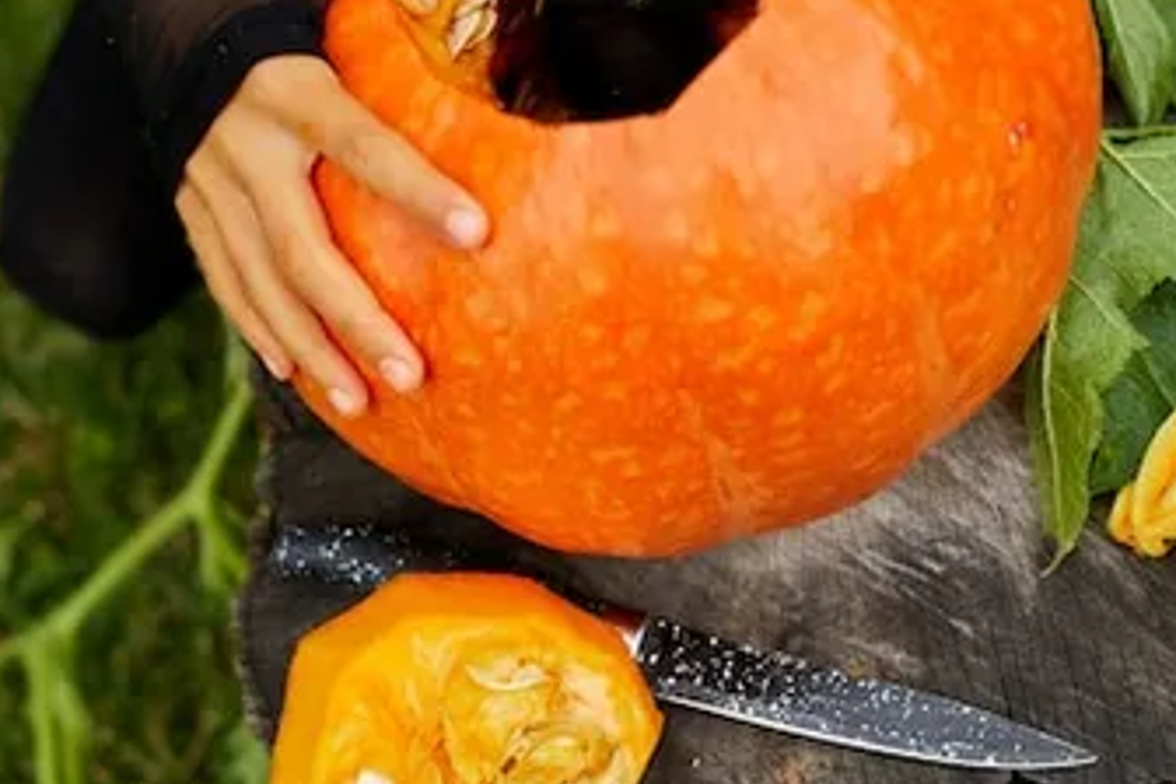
(1) What's the spatial distance between the pumpkin leaf seen at (1104, 309) and the orange pumpkin seen at (740, 194)?
Solution: Around 0.2 meters, point to point.
(2) Depth of the pumpkin leaf seen at (1104, 309) from the viewer?
Solution: Its depth is about 1.3 meters.
(3) Looking at this photo, what's the depth of the orange pumpkin seen at (740, 194)?
Solution: Roughly 1.2 meters from the viewpoint.
